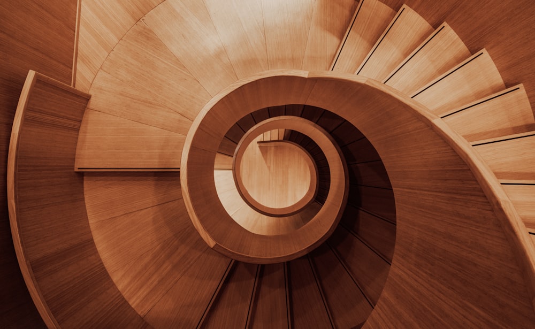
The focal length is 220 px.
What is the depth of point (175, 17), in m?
3.504
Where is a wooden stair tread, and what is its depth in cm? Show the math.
Pixel: (461, 84)
Edges: (421, 102), (496, 68)
Apparent size = √((496 − 421)² + (102 − 68)²) = 82 px
Physical size ≈ 110.0 cm
Depth = focal length × physical size / apparent size = 220 × 110.0 / 82 = 295.1 cm
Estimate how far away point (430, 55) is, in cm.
315.3
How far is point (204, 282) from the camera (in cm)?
398.6
